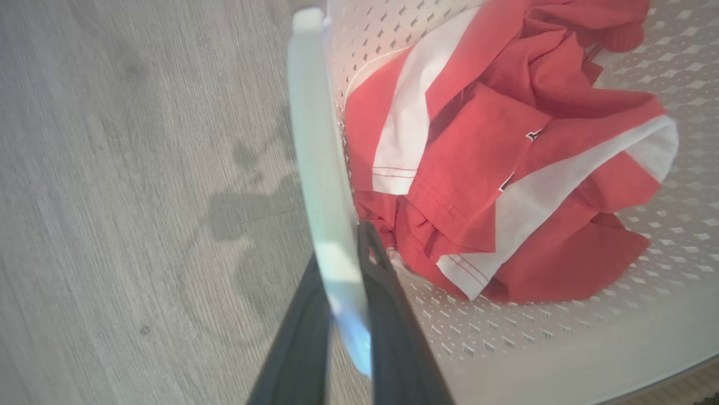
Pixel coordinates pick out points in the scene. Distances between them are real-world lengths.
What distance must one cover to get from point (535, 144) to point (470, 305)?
0.110 meters

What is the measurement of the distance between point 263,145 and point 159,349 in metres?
0.235

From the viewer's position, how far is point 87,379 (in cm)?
26.8

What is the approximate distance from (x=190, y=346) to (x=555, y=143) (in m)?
0.360

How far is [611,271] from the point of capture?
0.178m

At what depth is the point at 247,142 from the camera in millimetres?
262

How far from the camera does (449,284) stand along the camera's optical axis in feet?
0.624

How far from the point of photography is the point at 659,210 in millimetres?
193

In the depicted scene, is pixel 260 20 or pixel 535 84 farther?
pixel 260 20

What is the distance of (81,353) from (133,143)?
0.738 ft

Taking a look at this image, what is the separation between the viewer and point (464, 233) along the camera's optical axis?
175 mm

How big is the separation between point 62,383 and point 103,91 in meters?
0.306

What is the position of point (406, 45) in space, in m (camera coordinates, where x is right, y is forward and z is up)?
(0.033, 0.188, 0.102)

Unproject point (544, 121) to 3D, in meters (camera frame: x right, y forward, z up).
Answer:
(0.105, 0.153, 0.041)

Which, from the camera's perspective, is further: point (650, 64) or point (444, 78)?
point (650, 64)

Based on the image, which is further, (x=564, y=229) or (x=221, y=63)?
(x=221, y=63)

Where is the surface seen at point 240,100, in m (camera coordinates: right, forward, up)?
(-0.111, 0.258, 0.088)

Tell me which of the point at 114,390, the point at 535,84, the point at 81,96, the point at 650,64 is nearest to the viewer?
the point at 535,84

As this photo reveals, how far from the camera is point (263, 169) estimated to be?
0.266m

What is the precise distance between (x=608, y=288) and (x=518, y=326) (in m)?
0.077

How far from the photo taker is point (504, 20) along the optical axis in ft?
0.531

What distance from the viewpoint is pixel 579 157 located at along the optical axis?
0.151m

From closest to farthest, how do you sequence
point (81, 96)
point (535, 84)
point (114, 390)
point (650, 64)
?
point (535, 84) → point (650, 64) → point (81, 96) → point (114, 390)
